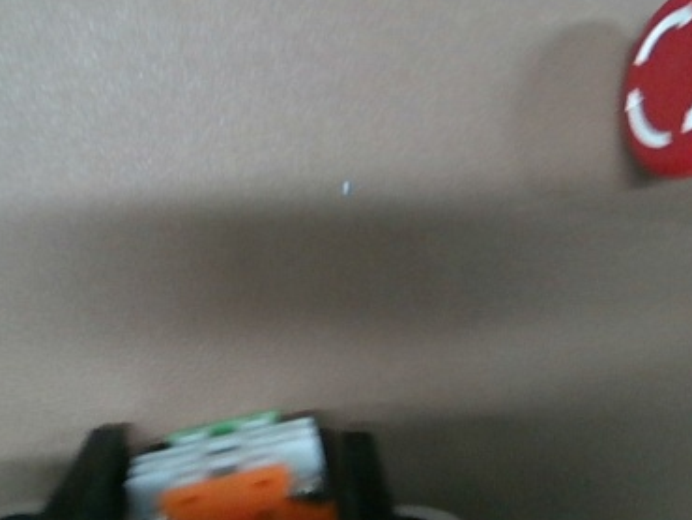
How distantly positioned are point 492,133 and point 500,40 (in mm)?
20

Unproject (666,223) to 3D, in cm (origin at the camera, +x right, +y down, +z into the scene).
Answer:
(7.2, -0.9, 17.1)

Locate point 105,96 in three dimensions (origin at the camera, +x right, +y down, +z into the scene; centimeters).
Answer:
(-5.0, -3.4, 14.5)

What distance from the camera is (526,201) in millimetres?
164

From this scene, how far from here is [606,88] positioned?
16.4 centimetres

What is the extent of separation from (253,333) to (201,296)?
0.01 m

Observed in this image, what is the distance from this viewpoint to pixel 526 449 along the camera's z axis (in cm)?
17.2

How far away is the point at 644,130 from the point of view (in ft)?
0.51

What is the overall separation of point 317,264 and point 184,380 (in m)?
0.04

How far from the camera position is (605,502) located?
0.18 meters

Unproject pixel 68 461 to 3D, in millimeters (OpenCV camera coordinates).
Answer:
(-60, 43, 154)

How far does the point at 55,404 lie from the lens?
6.00 inches

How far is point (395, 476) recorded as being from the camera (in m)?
0.17

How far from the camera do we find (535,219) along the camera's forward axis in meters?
0.17

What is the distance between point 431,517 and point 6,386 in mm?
95

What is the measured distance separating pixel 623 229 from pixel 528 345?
34 mm

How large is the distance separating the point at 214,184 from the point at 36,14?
0.167 ft

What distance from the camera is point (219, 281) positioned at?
15.5cm
